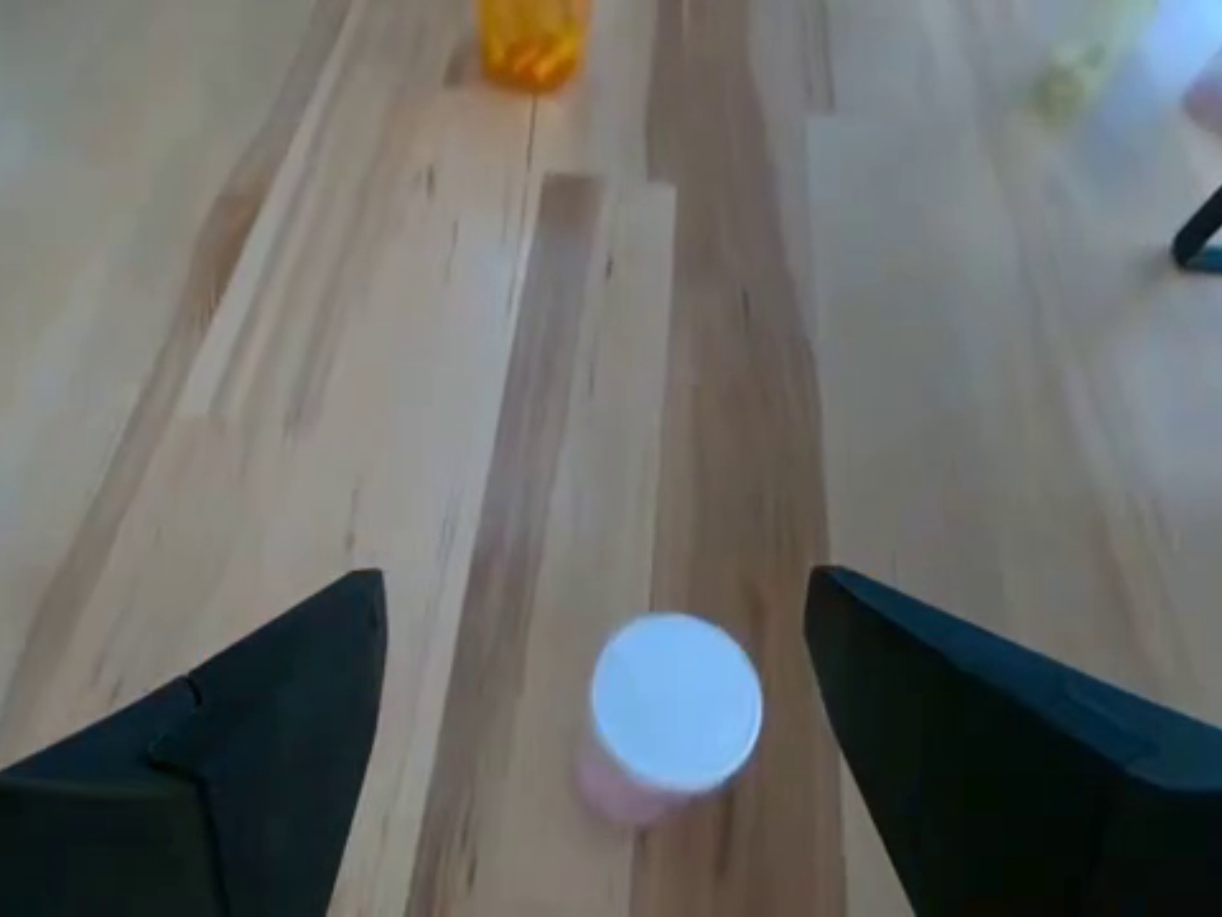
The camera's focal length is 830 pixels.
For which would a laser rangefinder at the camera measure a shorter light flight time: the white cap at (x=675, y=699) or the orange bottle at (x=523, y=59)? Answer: The white cap
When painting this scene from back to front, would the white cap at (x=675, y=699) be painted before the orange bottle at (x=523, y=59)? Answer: No
